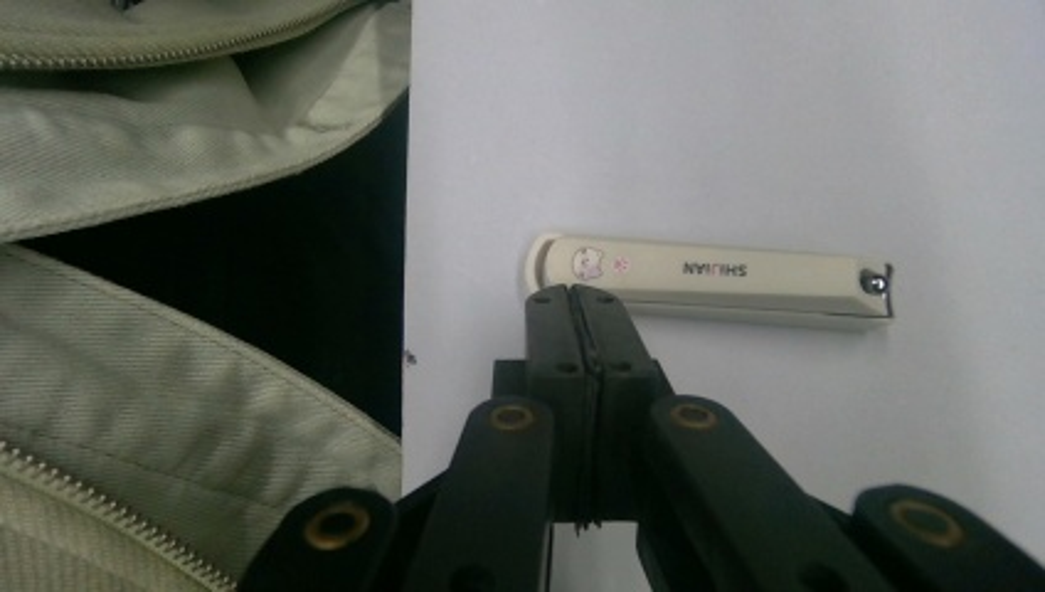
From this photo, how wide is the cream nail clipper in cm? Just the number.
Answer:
1.5
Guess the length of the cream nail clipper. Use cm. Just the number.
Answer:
7.3
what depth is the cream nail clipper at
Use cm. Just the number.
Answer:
11.2
